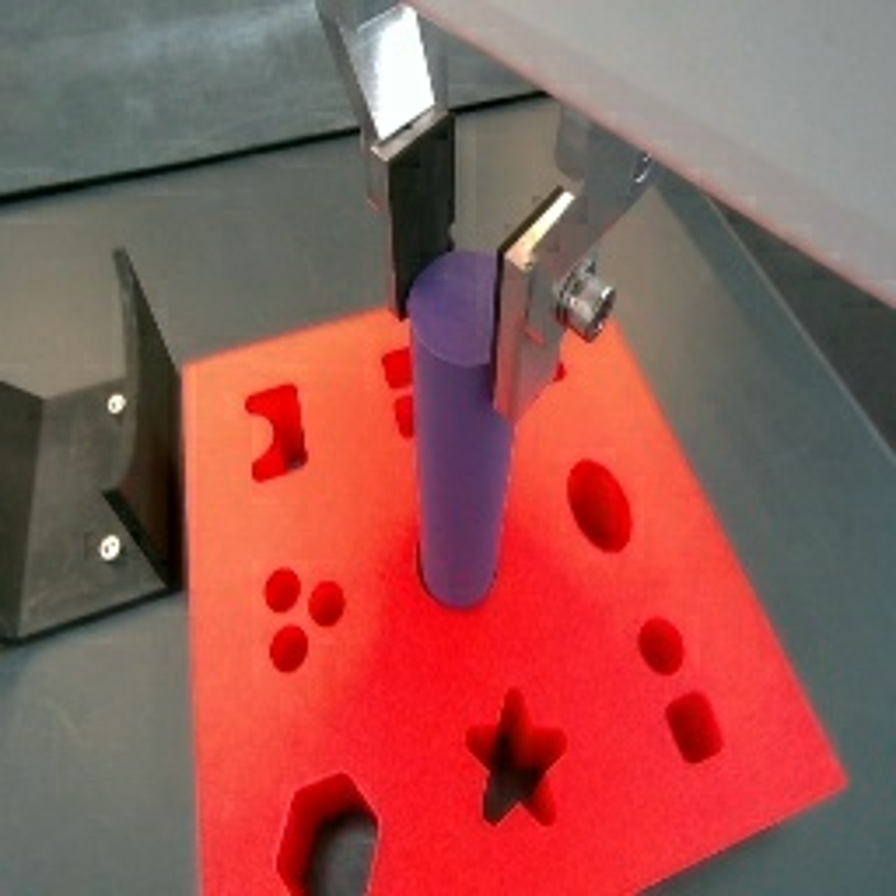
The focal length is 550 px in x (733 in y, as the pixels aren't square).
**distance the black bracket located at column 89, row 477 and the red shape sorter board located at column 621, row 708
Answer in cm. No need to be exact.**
My estimate is 29 centimetres.

